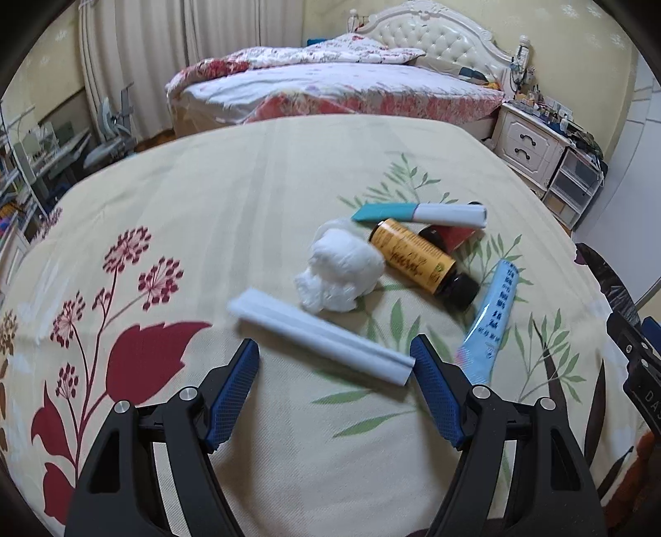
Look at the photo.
What's the range from the camera to point x=313, y=87? approx. 49.9 cm
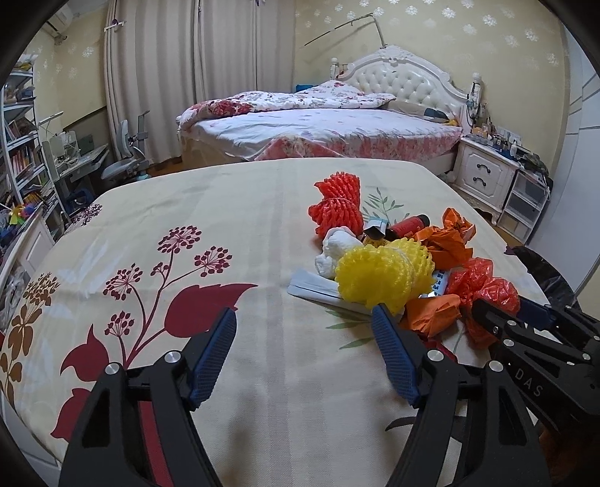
What's the range from the camera to point x=246, y=375? approx. 13.3 cm
